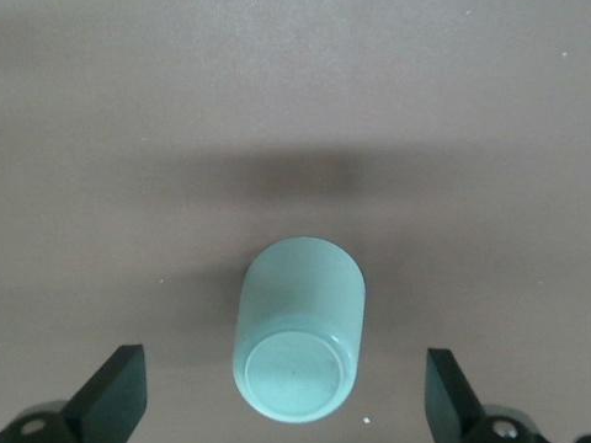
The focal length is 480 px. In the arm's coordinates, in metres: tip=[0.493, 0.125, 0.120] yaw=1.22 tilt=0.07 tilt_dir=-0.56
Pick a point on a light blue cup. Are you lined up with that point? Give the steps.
Light blue cup: at (303, 288)
Going straight down, the gripper lands at: (299, 287)
Gap right in the image ~ 0.002 m
Gap up in the image ~ -0.002 m
Image right, in the arm's axes = (cos(yaw), sin(yaw)) = (cos(1.22), sin(1.22)) = (0.344, 0.939)
Image up, in the arm's axes = (-sin(yaw), cos(yaw)) = (-0.939, 0.344)
Move = gap right * image right + gap up * image up = 0.002 * (0.344, 0.939) + (-0.002) * (-0.939, 0.344) = (0.003, 0.001) m
New position = tip + move = (0.493, 0.125) + (0.003, 0.001) = (0.496, 0.126) m
Distance to move = sqrt(0.003**2 + 0.001**2) = 0.003 m
Lined up (within 0.02 m)? 0.003 < 0.02, so yes
